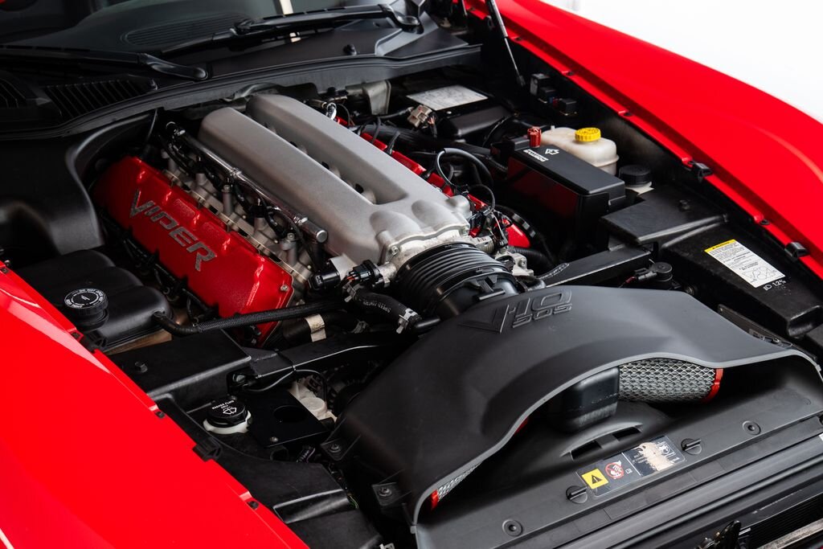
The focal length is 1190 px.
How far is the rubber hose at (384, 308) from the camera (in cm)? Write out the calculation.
Edges: (350, 287), (413, 327)
Actual size ~ 10.3 cm
Size in the image = sqrt((413 - 350)**2 + (327 - 287)**2) = 75 px
Distance = focal length * actual size / size in the image = 1190 * 10.3 / 75 = 163.4 cm
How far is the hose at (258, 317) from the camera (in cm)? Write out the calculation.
Edges: (154, 319), (340, 307)
Actual size ~ 25.6 cm
Size in the image = sqrt((340 - 154)**2 + (319 - 307)**2) = 186 px
Distance = focal length * actual size / size in the image = 1190 * 25.6 / 186 = 163.8 cm
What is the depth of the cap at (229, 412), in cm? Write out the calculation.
Edges: (205, 421), (246, 406)
Actual size ~ 5.3 cm
Size in the image = sqrt((246 - 205)**2 + (421 - 406)**2) = 44 px
Distance = focal length * actual size / size in the image = 1190 * 5.3 / 44 = 143.3 cm
